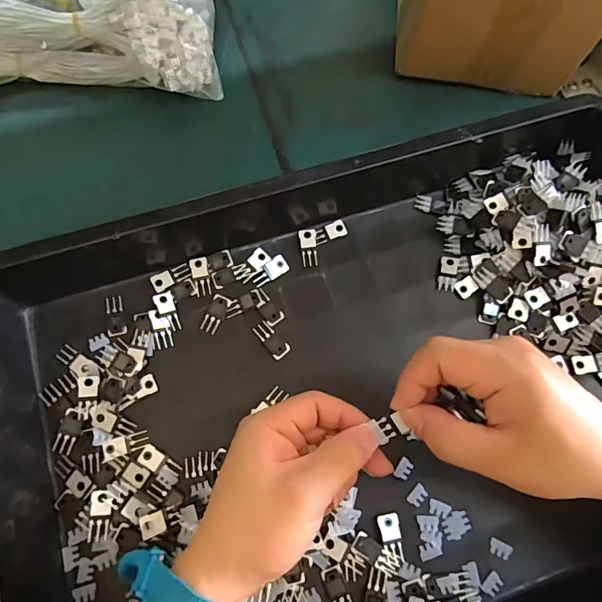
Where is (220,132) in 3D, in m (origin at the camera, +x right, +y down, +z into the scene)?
(-0.083, -0.173, 0.441)

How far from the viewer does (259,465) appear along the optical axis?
0.229m

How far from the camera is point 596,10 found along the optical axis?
0.379 meters

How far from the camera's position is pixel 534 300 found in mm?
363

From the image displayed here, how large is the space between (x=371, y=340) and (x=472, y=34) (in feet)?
0.981

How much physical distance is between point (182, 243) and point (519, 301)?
0.985 ft

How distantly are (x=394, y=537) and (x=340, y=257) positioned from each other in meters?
0.232

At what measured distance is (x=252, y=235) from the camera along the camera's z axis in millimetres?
394

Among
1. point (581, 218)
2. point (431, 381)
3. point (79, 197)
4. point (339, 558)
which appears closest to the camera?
point (431, 381)

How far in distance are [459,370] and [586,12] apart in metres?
0.369

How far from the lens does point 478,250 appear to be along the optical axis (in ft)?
1.283

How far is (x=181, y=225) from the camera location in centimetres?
39.4

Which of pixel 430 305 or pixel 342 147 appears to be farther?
pixel 342 147

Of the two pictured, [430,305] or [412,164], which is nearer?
[430,305]

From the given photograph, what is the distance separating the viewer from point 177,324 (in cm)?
36.7

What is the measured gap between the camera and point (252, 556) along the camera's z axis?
0.212m

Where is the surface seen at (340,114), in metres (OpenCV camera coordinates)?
(0.041, -0.190, 0.438)

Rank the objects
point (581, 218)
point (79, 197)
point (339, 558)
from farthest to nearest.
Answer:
1. point (79, 197)
2. point (581, 218)
3. point (339, 558)

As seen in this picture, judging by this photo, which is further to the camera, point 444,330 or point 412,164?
point 412,164

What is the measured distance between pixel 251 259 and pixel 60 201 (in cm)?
19.6

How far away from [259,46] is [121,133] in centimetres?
17.8

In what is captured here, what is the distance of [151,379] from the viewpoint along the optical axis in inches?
13.78

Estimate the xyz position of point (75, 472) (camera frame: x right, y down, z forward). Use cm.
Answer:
(-17.3, 13.1, 32.4)
